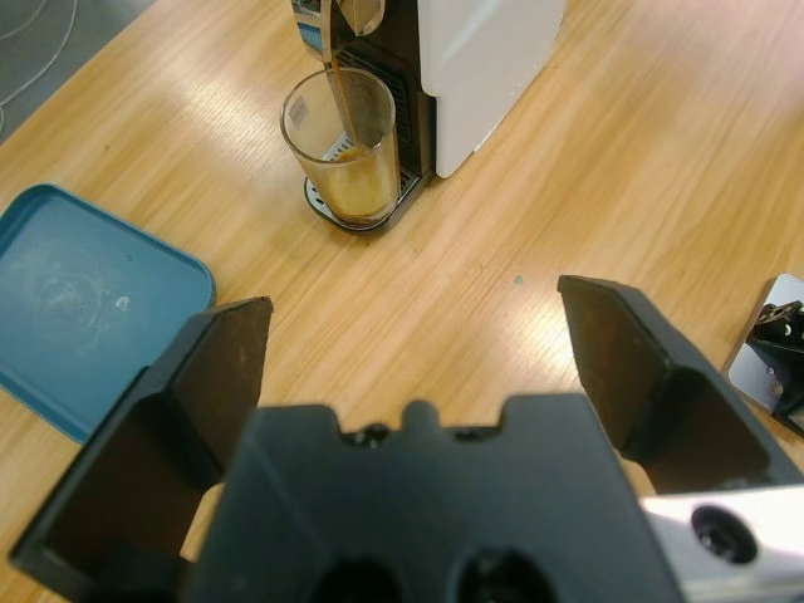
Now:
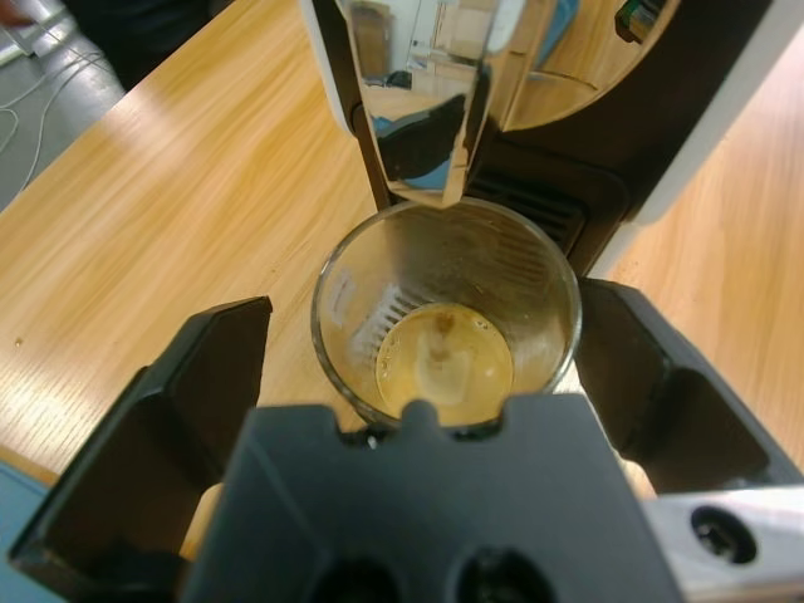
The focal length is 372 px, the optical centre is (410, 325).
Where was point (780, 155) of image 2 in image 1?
[634, 91]
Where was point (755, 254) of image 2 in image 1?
[580, 155]
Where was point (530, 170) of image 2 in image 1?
[379, 58]
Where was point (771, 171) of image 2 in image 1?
[621, 102]
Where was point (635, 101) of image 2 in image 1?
[398, 30]
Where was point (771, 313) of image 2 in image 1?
[573, 191]
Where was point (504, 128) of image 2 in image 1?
[357, 36]
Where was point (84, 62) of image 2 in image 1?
out of view
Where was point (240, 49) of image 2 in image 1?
out of view
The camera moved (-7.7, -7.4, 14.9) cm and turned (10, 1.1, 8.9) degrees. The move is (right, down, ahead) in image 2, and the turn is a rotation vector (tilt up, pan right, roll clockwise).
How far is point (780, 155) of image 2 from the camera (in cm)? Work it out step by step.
In image 1: (634, 91)
Lens distortion: too large to triangulate
Estimated depth ~ 24.6 cm
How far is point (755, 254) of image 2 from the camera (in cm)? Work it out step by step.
In image 1: (580, 155)
Lens distortion: small
Corrected for the turn = (580, 155) rotated by (-10, -1.1, -8.9) degrees = (539, 208)
Disparity in x = 539 - 755 = -216 px
Pixels from centre = 539 - 410 = 129 px
Depth = (focal length * move right - pixels from centre * move ahead) / disparity = (372 * (-7.7) - 129 * 14.9) / (-216) = (-2864.4 - 1922.1) / (-216) = -4786.5 / (-216) = 22.2 cm
